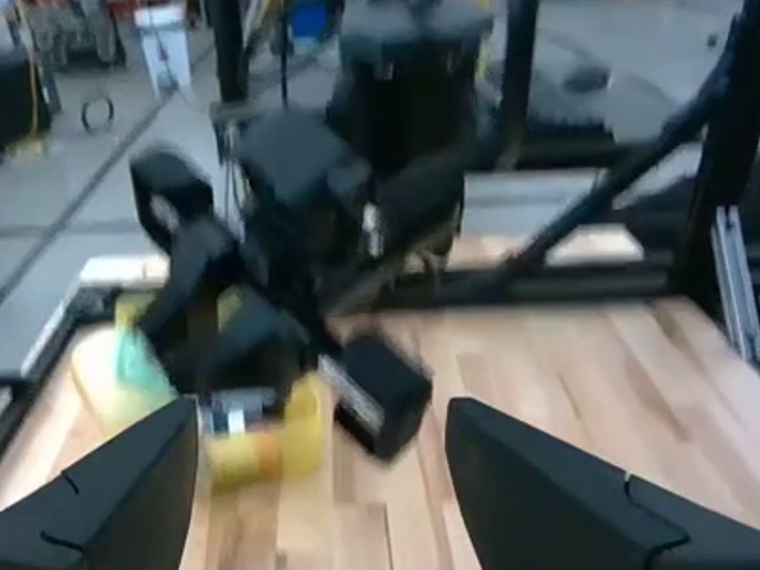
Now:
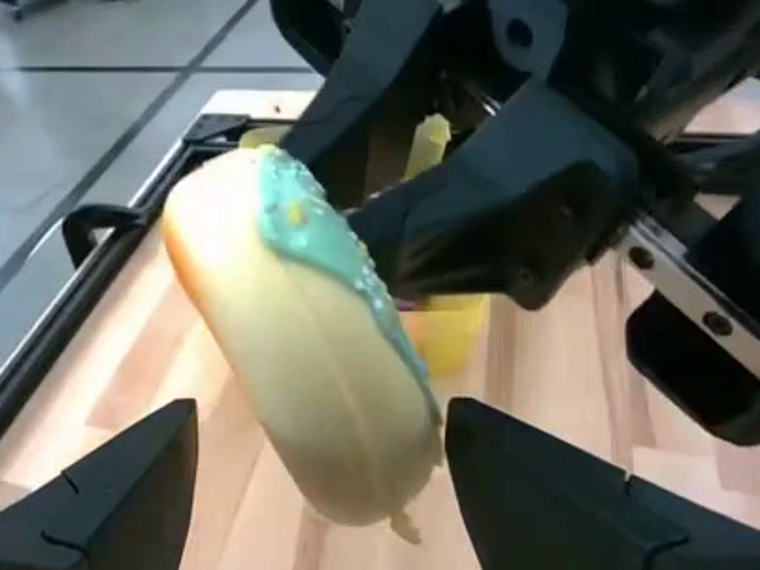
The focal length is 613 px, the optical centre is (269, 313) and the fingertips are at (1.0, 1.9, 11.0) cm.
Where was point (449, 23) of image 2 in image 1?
[222, 260]
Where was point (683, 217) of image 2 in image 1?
[342, 356]
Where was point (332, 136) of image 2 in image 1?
[164, 319]
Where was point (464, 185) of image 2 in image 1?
[225, 346]
